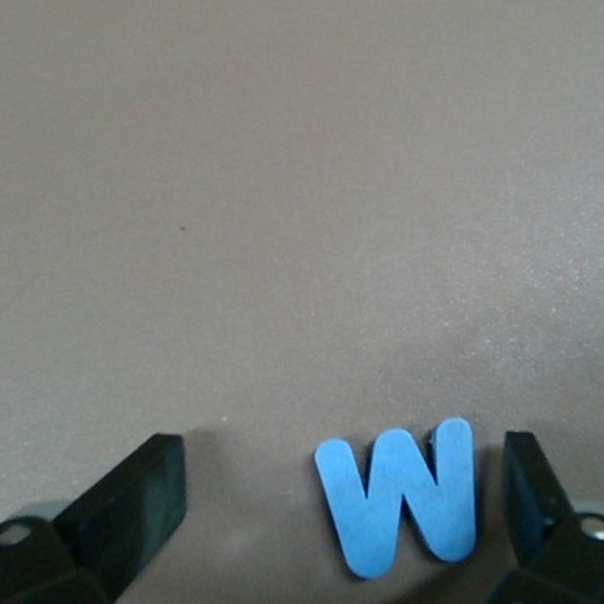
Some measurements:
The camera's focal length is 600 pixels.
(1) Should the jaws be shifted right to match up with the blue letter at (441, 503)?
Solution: yep
